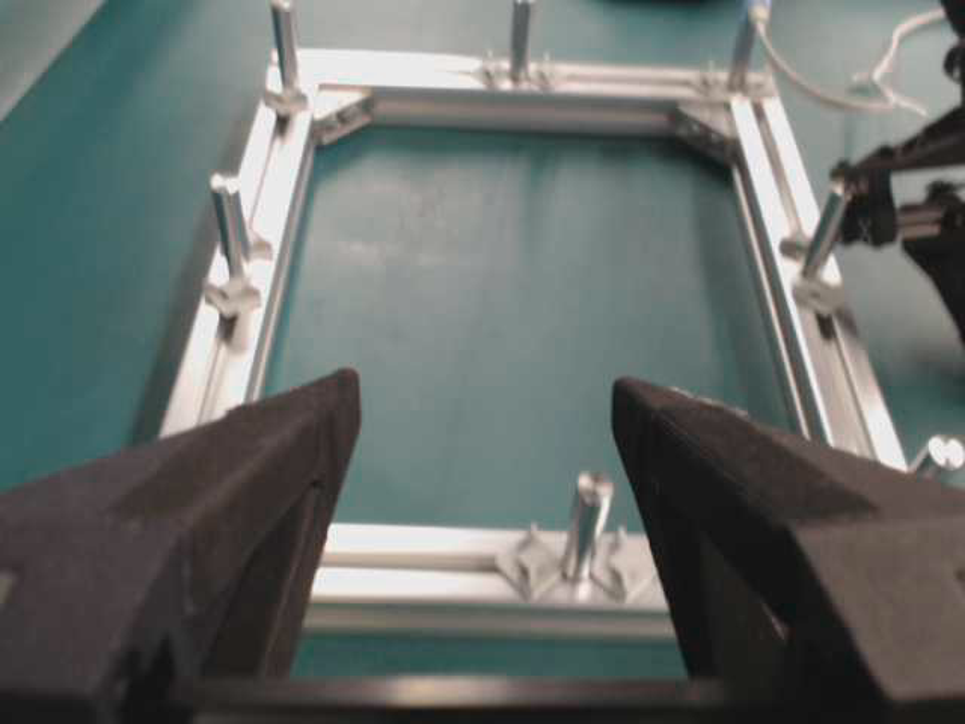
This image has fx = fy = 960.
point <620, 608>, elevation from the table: 1.1 inches
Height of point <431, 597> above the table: 1.1 inches
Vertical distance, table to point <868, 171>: 3.3 inches
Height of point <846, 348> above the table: 1.1 inches
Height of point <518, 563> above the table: 1.2 inches
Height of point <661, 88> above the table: 1.1 inches
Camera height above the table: 13.5 inches
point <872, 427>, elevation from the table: 1.1 inches
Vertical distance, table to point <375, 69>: 1.1 inches
